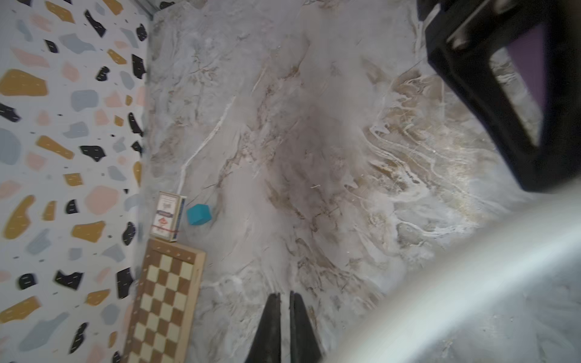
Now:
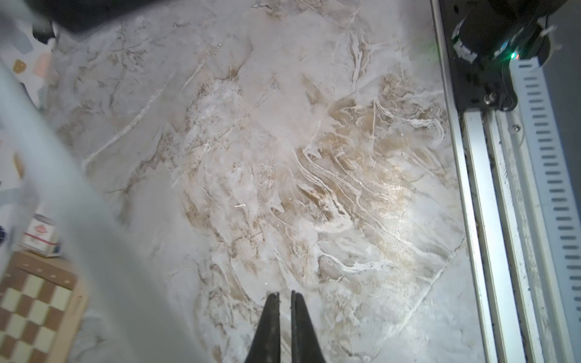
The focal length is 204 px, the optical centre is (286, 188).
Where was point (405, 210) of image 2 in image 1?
[487, 171]
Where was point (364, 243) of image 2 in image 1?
[443, 208]
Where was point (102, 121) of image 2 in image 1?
[192, 131]
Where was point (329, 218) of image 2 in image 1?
[403, 188]
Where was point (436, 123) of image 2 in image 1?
[518, 77]
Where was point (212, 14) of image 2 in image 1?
[268, 21]
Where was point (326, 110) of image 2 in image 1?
[390, 86]
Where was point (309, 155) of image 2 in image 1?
[376, 132]
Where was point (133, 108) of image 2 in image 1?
[214, 117]
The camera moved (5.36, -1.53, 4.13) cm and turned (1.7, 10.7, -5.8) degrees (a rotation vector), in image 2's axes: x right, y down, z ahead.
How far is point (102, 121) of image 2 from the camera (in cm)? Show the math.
In image 1: (192, 131)
Lens distortion: small
With the camera's turn undone = (192, 131) rotated by (-1.7, -10.7, 5.8) degrees = (149, 119)
Shift in x = 149 - 102 = 47 px
Pixels from centre = 149 - 286 = -137 px
Depth = (focal length * move right - pixels from centre * move ahead) / shift = (204 * 5.36 - (-137) * 4.13) / 47 = (1093.44 - (-565.81)) / 47 = 1659.25 / 47 = 35.3 cm
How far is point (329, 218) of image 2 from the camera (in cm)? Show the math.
In image 1: (403, 188)
Lens distortion: small
With the camera's turn undone = (403, 188) rotated by (-1.7, -10.7, 5.8) degrees = (356, 203)
Shift in x = 356 - 329 = 27 px
Pixels from centre = 356 - 286 = 70 px
Depth = (focal length * move right - pixels from centre * move ahead) / shift = (204 * 5.36 - 70 * 4.13) / 27 = (1093.44 - 289.1) / 27 = 804.34 / 27 = 29.8 cm
